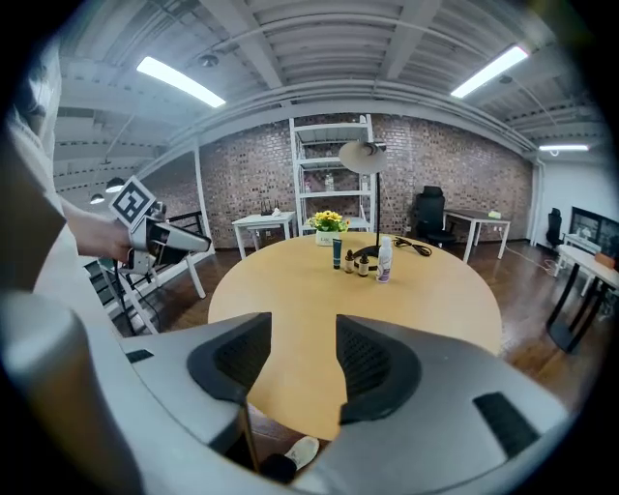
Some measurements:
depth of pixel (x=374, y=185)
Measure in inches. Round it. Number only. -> 66
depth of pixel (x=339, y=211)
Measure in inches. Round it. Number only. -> 97
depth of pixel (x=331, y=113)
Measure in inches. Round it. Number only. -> 77
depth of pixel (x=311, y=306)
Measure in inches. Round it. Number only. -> 14
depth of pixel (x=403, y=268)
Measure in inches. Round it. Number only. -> 19
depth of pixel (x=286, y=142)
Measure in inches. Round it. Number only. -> 88
